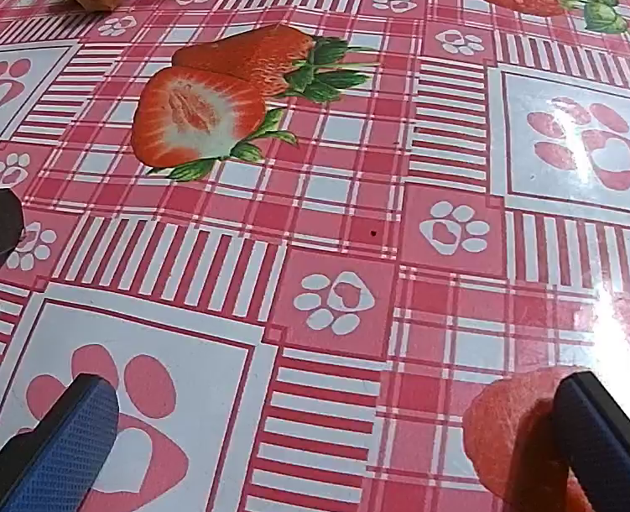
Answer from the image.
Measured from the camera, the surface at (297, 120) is 16.9 centimeters away.
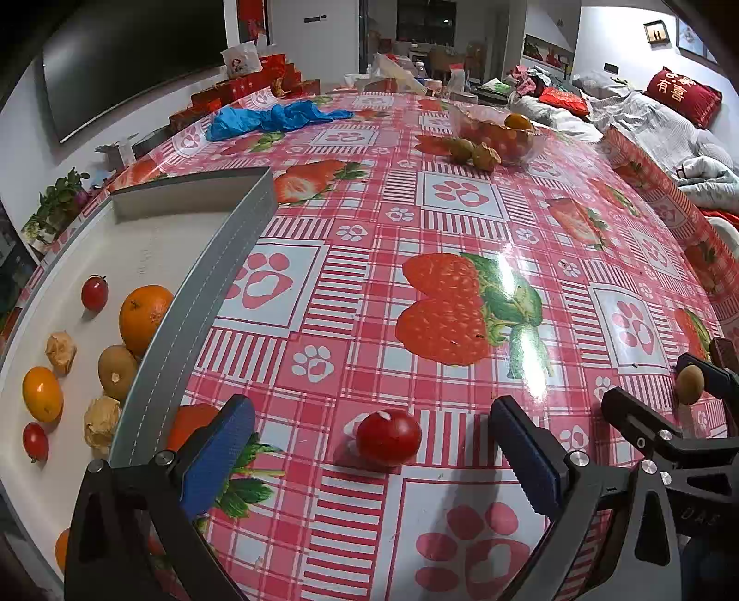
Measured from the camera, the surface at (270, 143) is 29.9 centimeters away.
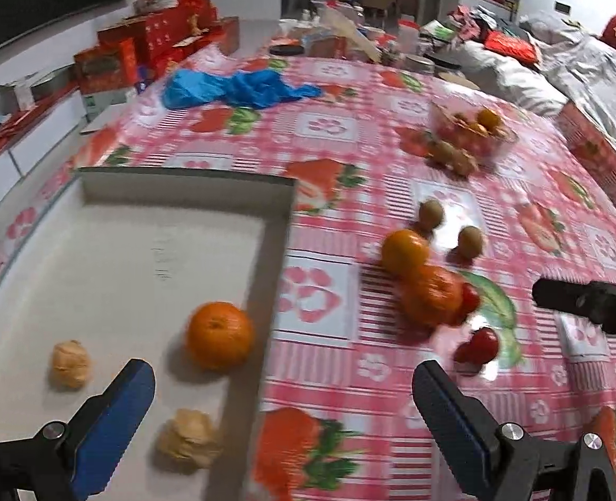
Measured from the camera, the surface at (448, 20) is 196.3 centimeters away.
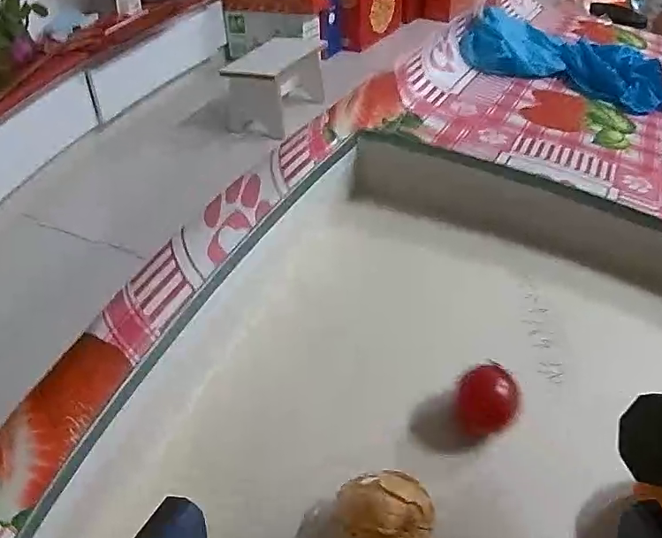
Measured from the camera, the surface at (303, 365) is 20.5 centimeters away.
